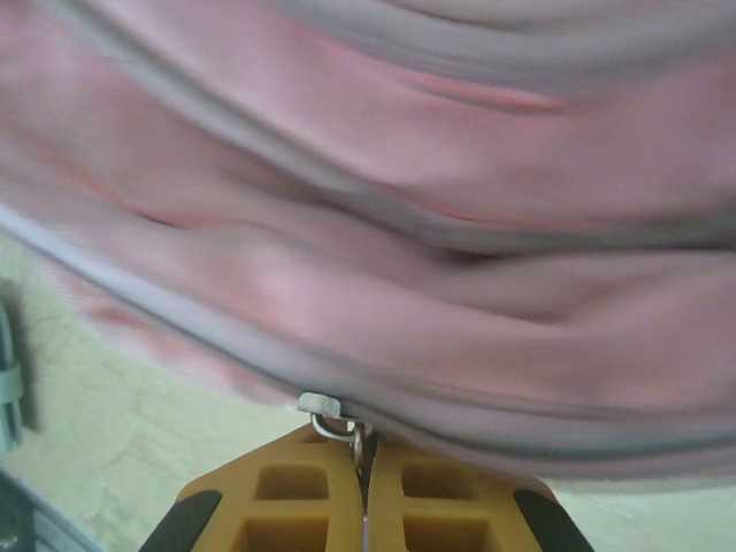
**More than 40 cm between the camera and the surface at [68, 447]?**
No

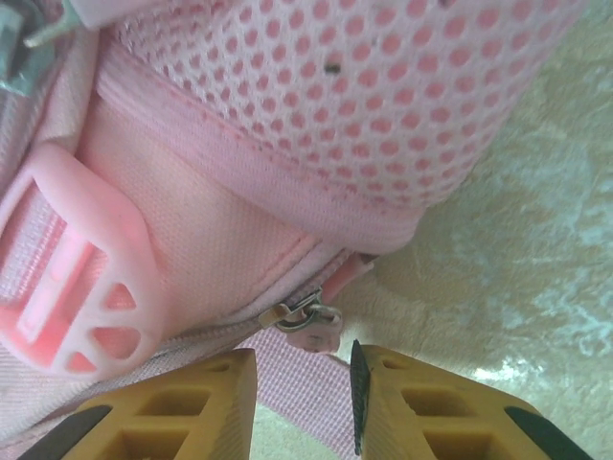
**More than 10 cm between the camera and the surface at [188, 133]?**
No

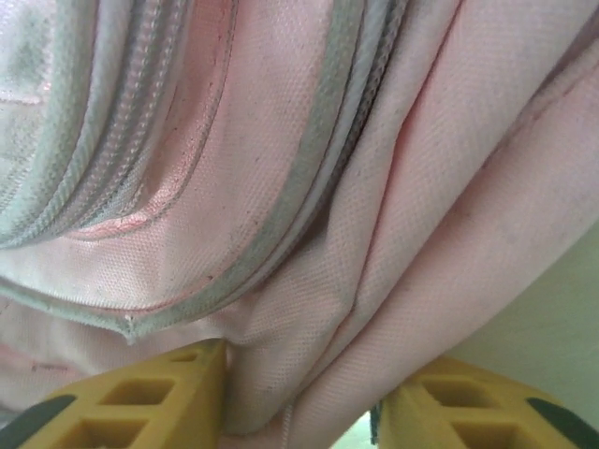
**More than 12 cm between the camera and the surface at [337, 366]?**
No

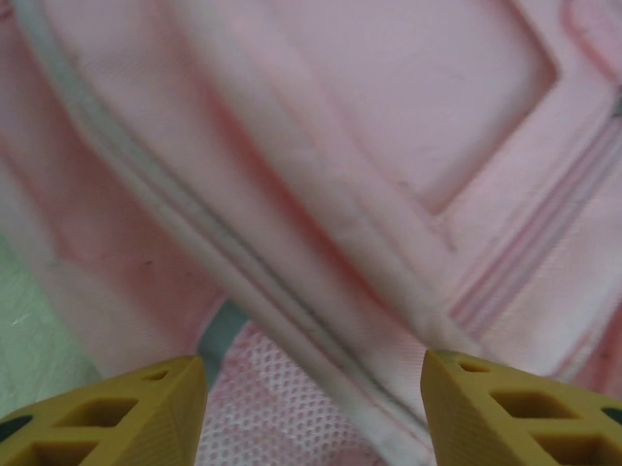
**More than 13 cm between the camera and the surface at [494, 303]?**
No

